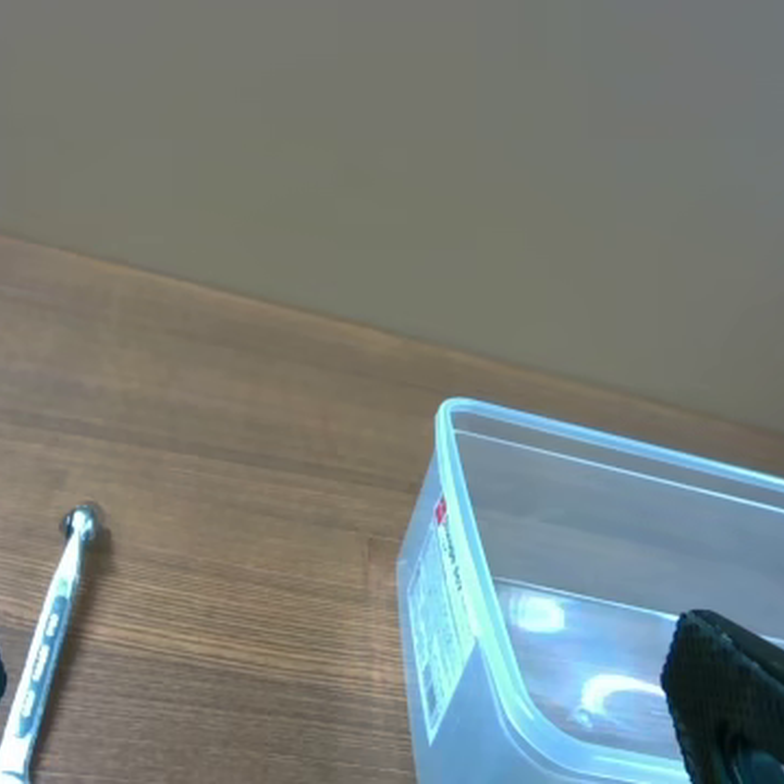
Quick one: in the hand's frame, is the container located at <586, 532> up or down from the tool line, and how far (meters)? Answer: 0.157 m down
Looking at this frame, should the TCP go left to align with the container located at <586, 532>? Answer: no
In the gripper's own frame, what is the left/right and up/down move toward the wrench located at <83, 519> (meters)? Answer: 0.113 m left, 0.115 m down
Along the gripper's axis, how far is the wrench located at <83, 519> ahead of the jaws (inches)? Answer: about 7.3 in
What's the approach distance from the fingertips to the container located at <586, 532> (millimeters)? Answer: about 232 mm
